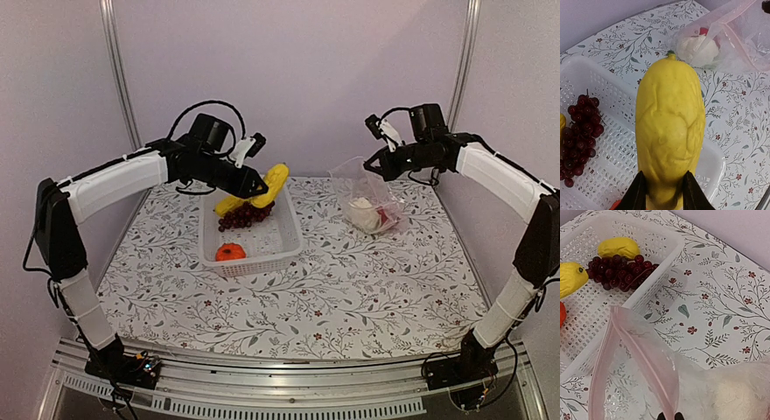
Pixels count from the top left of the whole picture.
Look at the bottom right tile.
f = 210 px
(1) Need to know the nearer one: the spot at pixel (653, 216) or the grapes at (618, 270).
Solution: The grapes at (618, 270), by the look of it.
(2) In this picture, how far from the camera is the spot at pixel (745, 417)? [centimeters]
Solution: About 26.1 cm.
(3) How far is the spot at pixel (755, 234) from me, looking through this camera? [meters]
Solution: The spot at pixel (755, 234) sits about 0.423 m away.
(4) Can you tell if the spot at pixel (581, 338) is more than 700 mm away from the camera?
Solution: nope
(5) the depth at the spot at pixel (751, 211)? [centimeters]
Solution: Depth: 38.9 cm.
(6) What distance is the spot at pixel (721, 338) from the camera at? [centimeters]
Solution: Approximately 37.2 cm.
